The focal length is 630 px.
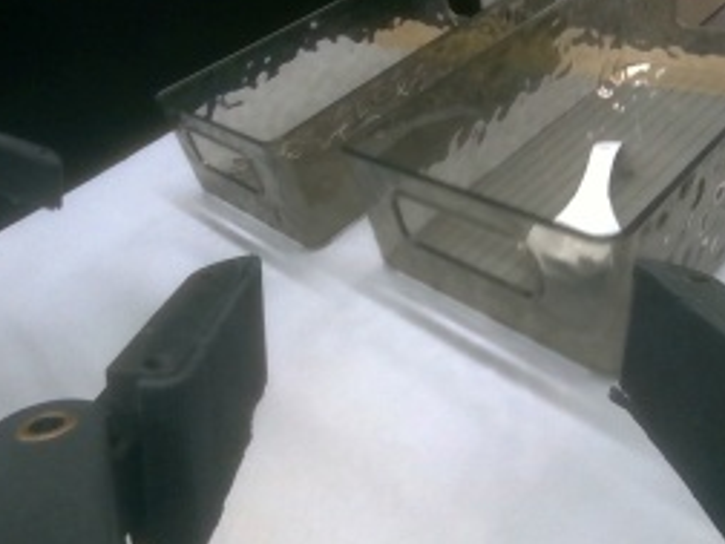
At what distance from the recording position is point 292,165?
34.3 centimetres

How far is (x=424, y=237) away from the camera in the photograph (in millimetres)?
307

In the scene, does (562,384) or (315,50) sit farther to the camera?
(315,50)

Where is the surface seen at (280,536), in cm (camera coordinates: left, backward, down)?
(3.1, -24.5, 10.2)

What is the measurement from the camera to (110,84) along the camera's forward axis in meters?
0.855

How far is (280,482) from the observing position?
263 millimetres

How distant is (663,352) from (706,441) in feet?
0.046

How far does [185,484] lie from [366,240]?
0.307 meters

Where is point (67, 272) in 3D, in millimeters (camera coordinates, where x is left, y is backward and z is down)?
(203, -439, 0)

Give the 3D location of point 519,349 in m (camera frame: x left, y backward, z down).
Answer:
(-0.070, -0.279, 0.035)

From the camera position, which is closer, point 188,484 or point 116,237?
point 188,484

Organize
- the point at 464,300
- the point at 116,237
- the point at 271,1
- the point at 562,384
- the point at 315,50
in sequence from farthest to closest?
the point at 271,1 → the point at 315,50 → the point at 116,237 → the point at 464,300 → the point at 562,384

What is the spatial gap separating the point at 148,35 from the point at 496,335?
78.6cm

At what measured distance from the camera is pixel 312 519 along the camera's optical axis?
24.6cm

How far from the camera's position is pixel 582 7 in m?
0.388

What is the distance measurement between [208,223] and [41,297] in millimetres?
120

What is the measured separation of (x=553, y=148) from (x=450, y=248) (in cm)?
13.4

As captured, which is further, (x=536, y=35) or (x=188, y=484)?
(x=536, y=35)

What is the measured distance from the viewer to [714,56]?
0.392 meters

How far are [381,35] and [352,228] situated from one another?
0.238 m

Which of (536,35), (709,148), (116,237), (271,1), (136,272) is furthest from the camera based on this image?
(271,1)

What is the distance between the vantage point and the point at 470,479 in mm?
240

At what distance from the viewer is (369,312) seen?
32.5 cm
